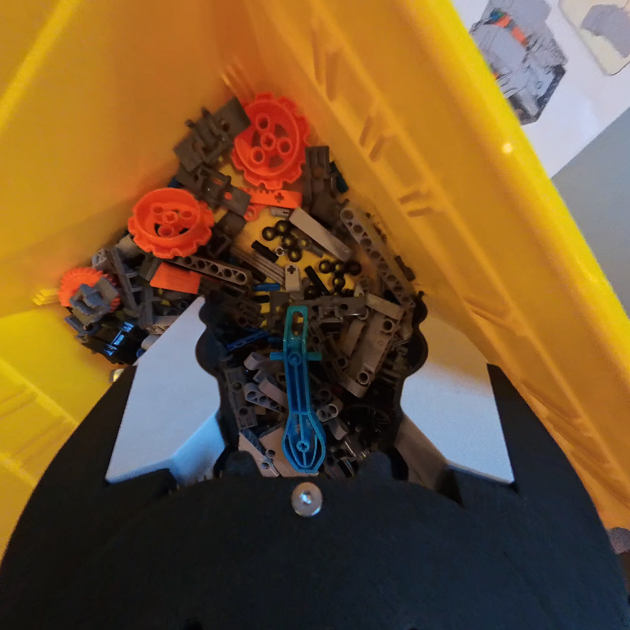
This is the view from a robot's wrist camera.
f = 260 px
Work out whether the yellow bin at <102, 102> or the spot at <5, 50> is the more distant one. The yellow bin at <102, 102> lies farther out.
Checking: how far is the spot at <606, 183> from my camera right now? I'd estimate 0.131 metres.
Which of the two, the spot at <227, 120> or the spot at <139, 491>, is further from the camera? It's the spot at <227, 120>.
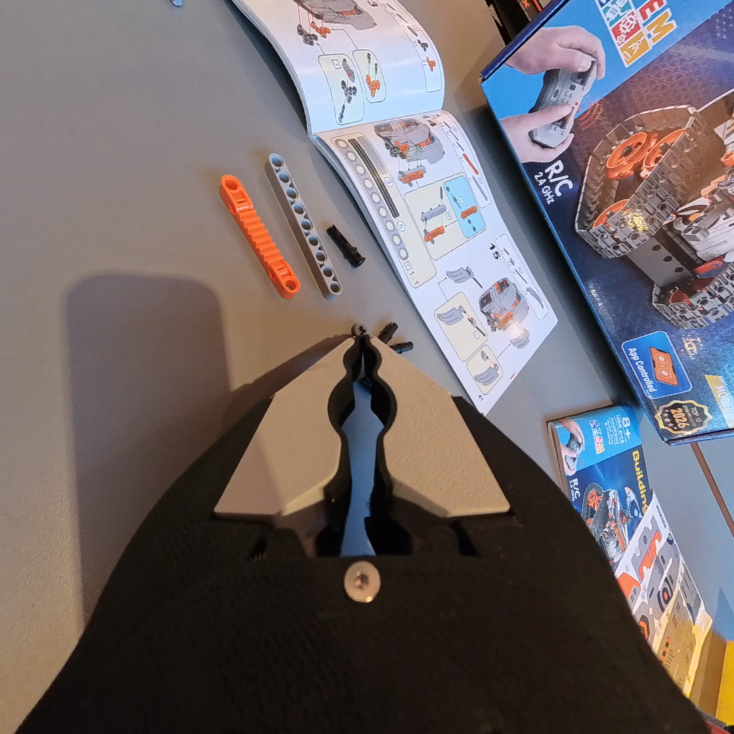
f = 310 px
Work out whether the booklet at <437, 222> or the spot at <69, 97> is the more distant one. The booklet at <437, 222> lies farther out.
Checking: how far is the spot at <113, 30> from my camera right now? I'd estimate 0.126 metres.
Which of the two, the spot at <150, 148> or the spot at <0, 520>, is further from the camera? It's the spot at <150, 148>.
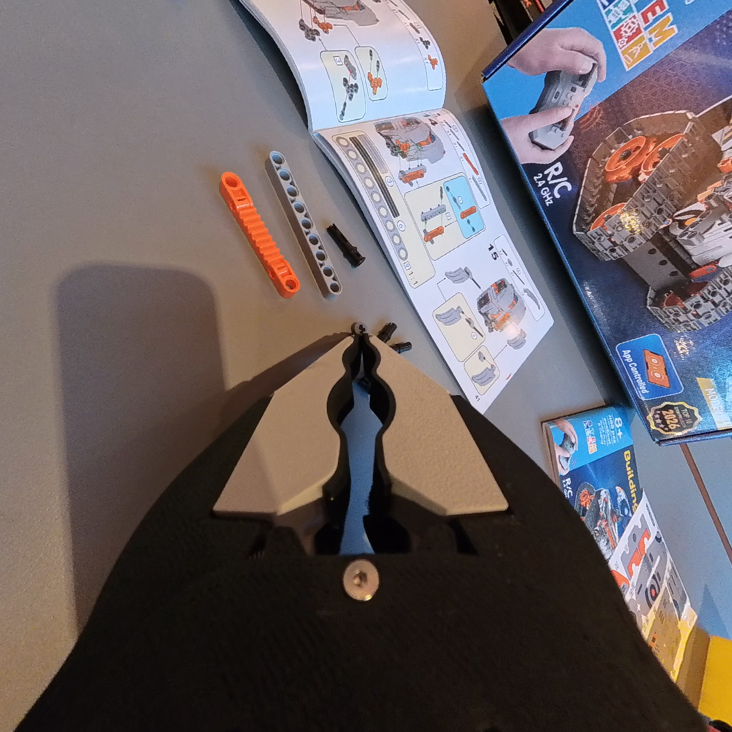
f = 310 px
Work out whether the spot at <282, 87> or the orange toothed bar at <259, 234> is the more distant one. The spot at <282, 87> lies farther out.
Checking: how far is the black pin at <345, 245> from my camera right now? I'd estimate 0.156 metres.
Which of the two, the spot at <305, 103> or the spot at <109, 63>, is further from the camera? It's the spot at <305, 103>.
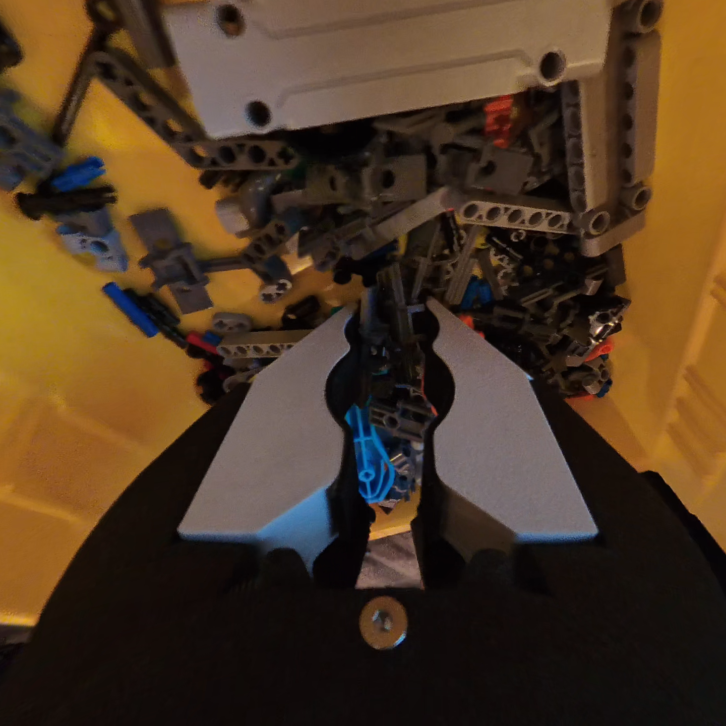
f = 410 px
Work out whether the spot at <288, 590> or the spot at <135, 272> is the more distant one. The spot at <135, 272> lies farther out.
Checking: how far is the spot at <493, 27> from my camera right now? I'd estimate 0.077 metres.
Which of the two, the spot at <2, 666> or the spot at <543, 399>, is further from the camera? It's the spot at <2, 666>.
